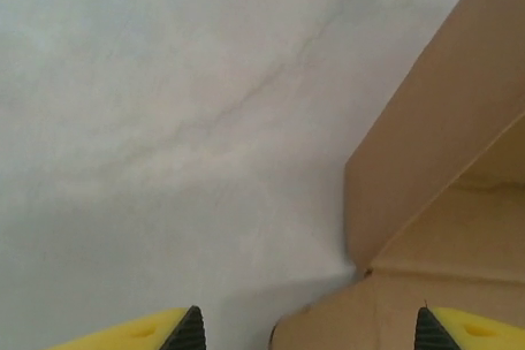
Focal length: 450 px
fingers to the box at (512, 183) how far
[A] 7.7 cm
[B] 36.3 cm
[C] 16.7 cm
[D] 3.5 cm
C
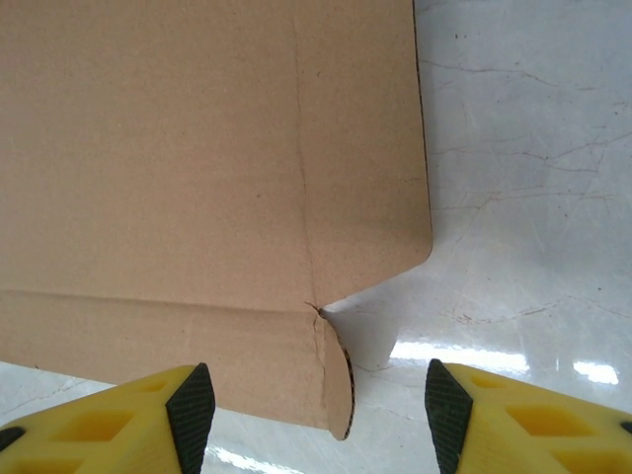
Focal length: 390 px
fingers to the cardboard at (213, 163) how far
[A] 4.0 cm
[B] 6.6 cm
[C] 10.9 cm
C
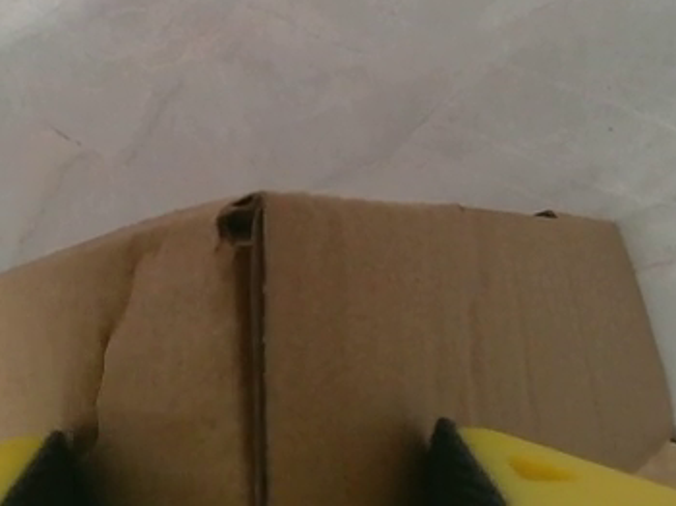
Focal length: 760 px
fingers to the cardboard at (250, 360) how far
2.1 cm
